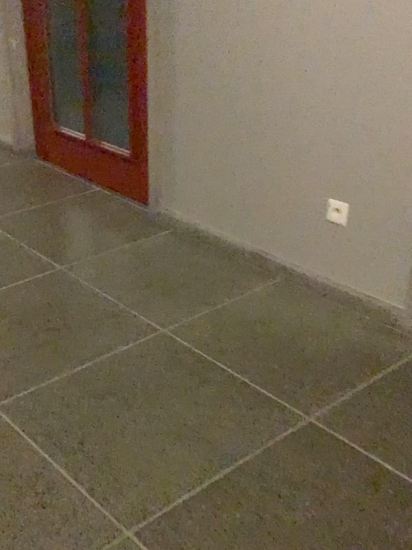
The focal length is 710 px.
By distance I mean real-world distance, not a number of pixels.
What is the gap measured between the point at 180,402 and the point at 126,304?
66 centimetres

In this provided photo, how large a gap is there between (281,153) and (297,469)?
1.32 m

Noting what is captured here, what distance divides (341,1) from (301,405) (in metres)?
1.33

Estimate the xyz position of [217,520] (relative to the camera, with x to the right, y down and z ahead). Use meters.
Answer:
(0.03, 0.62, 1.77)

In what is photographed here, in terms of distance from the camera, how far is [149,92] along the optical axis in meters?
3.27

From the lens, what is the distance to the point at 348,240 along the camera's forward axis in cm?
270

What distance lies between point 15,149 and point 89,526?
3089 mm

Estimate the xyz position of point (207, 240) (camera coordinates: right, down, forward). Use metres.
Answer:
(0.01, -0.15, 3.24)

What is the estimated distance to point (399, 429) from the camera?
2.12m

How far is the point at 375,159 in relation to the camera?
2.51 m

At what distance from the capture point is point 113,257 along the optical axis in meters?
3.13

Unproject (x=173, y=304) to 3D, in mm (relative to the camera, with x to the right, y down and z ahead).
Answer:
(-126, 115, 2768)

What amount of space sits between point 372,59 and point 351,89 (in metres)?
0.12

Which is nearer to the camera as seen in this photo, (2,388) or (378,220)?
(2,388)

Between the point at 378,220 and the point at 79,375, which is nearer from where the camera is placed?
the point at 79,375

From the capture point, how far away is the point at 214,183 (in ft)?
10.3

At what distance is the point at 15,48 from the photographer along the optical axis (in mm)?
4047

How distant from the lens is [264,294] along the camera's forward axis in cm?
285

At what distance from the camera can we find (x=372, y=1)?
7.70 ft

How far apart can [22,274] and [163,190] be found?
2.69 ft
